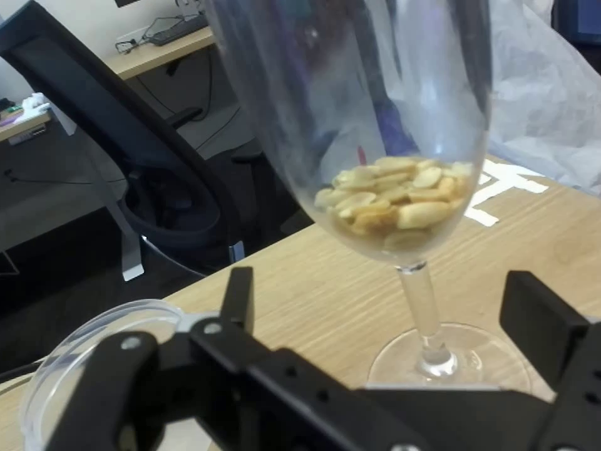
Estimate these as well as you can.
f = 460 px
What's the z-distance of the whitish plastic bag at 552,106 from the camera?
The camera is 50.9 centimetres from the whitish plastic bag at 552,106.
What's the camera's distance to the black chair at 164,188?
About 122.1 centimetres from the camera.
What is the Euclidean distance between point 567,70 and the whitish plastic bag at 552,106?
Roughly 5.0 centimetres in a straight line.
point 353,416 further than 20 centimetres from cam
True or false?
false
